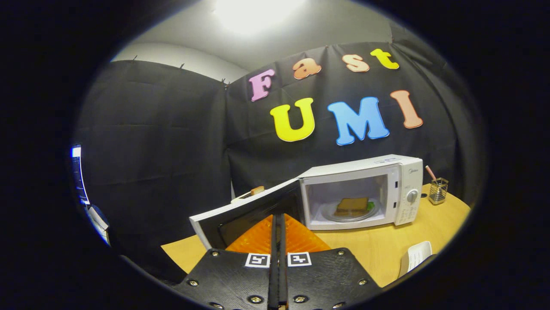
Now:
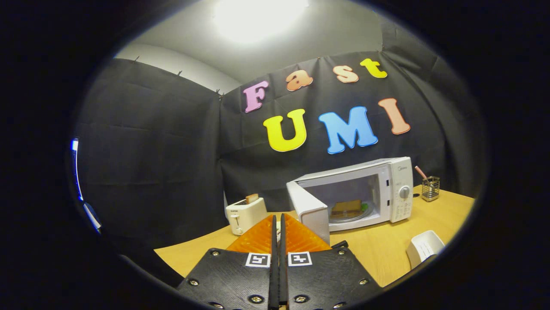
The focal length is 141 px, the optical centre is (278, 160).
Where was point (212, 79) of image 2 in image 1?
[218, 70]
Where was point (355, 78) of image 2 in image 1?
[366, 68]
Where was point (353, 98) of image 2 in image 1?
[364, 88]
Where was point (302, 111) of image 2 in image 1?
[310, 100]
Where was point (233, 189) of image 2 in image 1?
[241, 180]
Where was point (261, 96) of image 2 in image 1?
[267, 85]
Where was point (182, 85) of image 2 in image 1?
[186, 77]
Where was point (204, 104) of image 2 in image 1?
[209, 94]
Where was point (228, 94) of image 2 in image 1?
[234, 83]
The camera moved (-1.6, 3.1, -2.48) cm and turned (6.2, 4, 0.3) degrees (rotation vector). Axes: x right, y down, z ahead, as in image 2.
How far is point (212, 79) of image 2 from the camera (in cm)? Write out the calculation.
In image 1: (218, 70)
Lens distortion: too large to triangulate
Depth by eye: about 165.4 cm
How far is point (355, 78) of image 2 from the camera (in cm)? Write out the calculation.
In image 1: (366, 68)
Lens distortion: too large to triangulate
Depth by eye: about 76.3 cm
